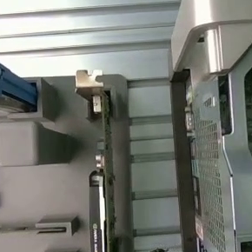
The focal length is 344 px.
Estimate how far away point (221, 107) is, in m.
0.214
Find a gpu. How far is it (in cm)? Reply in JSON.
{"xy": [101, 211], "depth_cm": 28.7}
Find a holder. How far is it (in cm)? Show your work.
Pixel: (20, 146)
Edges: (33, 121), (34, 165)
Apparent size = √((34 - 33)² + (165 - 121)²) = 44 px
Real size ≈ 2.9 cm
Depth = focal length · real size / apparent size = 344 · 2.9 / 44 = 22.7 cm
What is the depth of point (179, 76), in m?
0.330
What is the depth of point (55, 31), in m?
0.364
